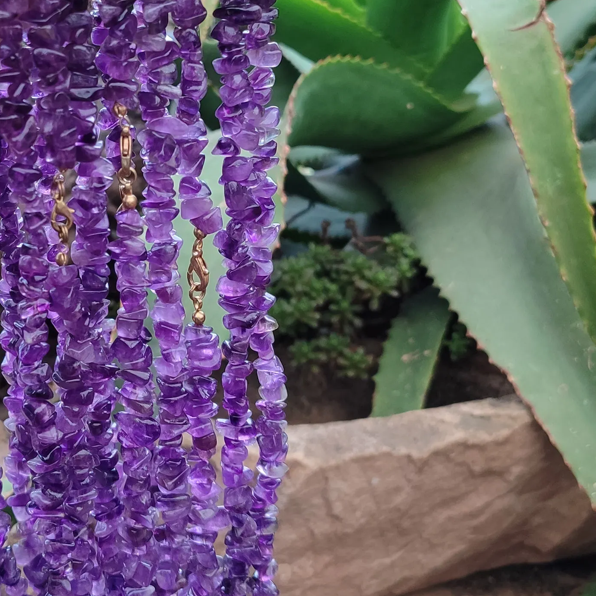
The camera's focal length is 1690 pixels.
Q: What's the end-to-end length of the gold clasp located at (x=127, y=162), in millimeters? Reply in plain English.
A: Judging from the image, the gold clasp located at (x=127, y=162) is about 43 mm long.
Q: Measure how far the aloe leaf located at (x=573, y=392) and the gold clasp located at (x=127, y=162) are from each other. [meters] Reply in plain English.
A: The vector from the aloe leaf located at (x=573, y=392) to the gold clasp located at (x=127, y=162) has a length of 0.326 m.
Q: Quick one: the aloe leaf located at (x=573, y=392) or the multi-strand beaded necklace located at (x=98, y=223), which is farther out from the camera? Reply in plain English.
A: Between the multi-strand beaded necklace located at (x=98, y=223) and the aloe leaf located at (x=573, y=392), the greater distance from the camera belongs to the aloe leaf.
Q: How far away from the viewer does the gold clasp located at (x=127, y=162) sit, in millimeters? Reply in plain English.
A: From where the picture was taken, the gold clasp located at (x=127, y=162) is about 675 mm away.
